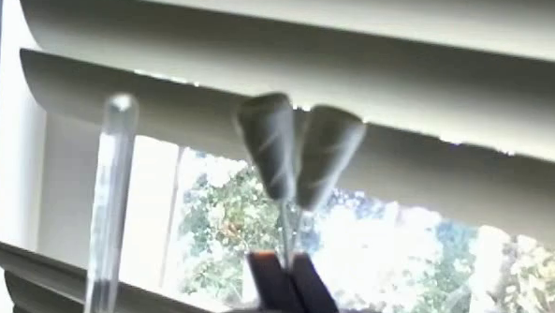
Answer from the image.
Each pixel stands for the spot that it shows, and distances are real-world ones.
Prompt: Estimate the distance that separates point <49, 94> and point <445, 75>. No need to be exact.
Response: 12 centimetres.

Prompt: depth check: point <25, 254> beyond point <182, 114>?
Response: Yes.

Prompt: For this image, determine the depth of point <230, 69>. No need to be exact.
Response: 19 centimetres.

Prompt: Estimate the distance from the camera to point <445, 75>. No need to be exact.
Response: 16 centimetres.

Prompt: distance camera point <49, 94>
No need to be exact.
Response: 21 centimetres.

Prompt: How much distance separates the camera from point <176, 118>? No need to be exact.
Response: 19 centimetres.

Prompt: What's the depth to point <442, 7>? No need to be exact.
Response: 16 centimetres.

